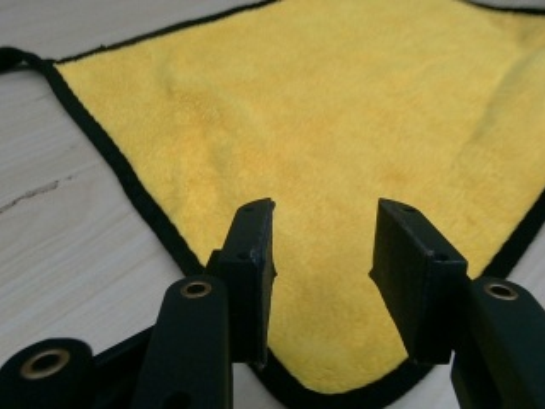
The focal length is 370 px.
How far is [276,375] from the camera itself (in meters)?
0.147

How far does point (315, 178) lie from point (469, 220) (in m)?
0.087

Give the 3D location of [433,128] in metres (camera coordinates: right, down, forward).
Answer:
(0.108, -0.051, 0.241)

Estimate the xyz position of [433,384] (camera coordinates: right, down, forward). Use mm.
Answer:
(65, 72, 144)

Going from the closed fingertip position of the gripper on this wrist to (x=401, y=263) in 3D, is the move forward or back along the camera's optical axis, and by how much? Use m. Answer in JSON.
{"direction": "back", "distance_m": 0.028}

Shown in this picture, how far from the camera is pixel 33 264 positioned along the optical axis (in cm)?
17.7

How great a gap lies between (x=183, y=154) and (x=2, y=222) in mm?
96

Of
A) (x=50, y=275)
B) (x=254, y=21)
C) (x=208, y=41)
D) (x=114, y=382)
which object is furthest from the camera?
(x=254, y=21)

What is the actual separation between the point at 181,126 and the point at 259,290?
0.604 feet

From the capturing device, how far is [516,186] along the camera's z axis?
8.32 inches

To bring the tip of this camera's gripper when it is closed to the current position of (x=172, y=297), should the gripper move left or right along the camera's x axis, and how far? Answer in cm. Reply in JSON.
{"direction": "left", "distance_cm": 3.4}

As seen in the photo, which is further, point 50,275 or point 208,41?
point 208,41

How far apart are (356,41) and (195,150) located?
0.179 meters

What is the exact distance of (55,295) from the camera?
168 millimetres

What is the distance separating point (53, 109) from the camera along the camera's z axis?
0.808ft

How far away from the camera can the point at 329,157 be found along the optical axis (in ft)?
0.731

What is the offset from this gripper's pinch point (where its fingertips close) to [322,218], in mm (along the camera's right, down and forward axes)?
(11, 0, 82)

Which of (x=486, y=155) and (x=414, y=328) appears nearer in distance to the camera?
(x=414, y=328)

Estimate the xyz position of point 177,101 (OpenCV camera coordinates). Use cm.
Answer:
(-6.3, -6.9, 25.2)

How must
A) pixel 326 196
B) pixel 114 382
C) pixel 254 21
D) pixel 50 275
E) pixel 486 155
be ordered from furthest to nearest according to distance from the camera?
1. pixel 254 21
2. pixel 486 155
3. pixel 326 196
4. pixel 50 275
5. pixel 114 382

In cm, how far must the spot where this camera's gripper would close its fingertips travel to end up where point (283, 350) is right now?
6.8

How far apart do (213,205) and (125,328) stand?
0.073 metres

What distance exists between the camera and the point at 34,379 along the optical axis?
0.173 ft

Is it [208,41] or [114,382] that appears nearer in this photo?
[114,382]

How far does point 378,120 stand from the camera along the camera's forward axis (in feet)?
0.805

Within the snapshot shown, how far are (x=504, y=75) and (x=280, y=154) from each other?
208 mm

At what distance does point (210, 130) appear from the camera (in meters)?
0.235
